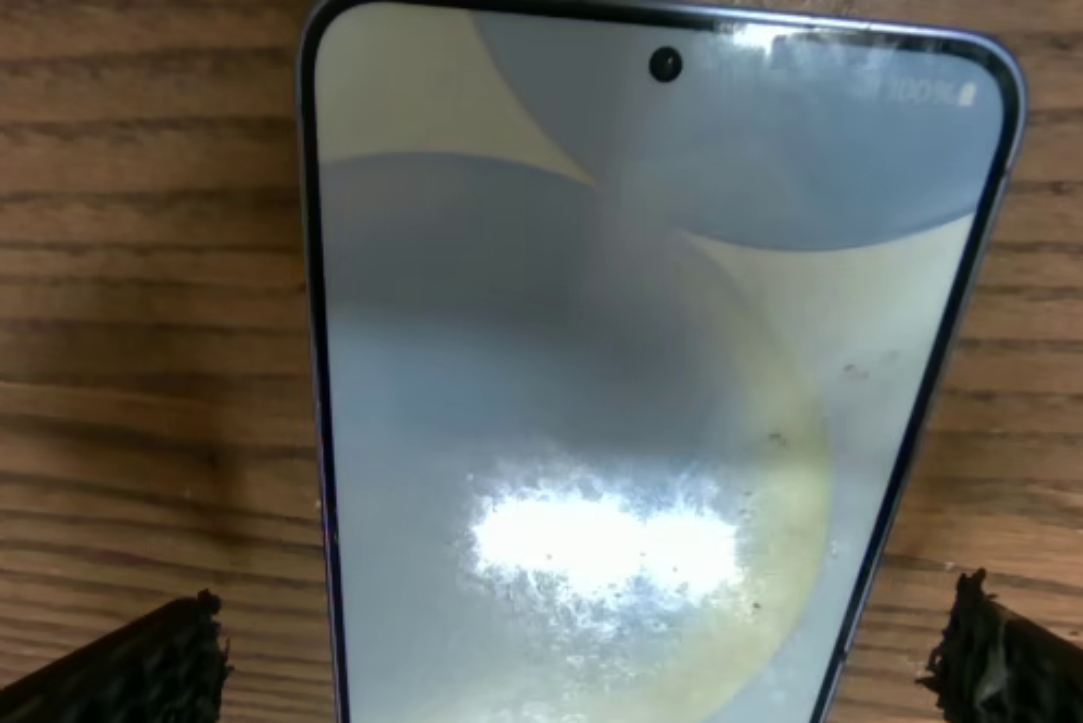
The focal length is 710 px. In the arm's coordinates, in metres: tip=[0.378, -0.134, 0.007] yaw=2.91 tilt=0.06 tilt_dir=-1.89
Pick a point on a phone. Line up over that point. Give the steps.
Phone: pixel (654, 198)
Spot straight below the gripper: (555, 600)
Offset right in the image ≈ 0.011 m
Offset up in the image ≈ 0.057 m
Image right, in the arm's axes = (cos(yaw), sin(yaw)) = (cos(2.91), sin(2.91)) = (-0.973, 0.230)
Image up, in the arm's axes = (-sin(yaw), cos(yaw)) = (-0.230, -0.973)
Move = offset right * image right + offset up * image up = 0.011 * (-0.973, 0.230) + 0.057 * (-0.230, -0.973) = (-0.024, -0.053) m
New position = tip + move = (0.378, -0.134) + (-0.024, -0.053) = (0.354, -0.187) m
Distance to move = sqrt((-0.024)^2 + (-0.053)^2) = 0.058 m
Lined up to begin with (within 0.02 m)? 0.058 >= 0.02, so no
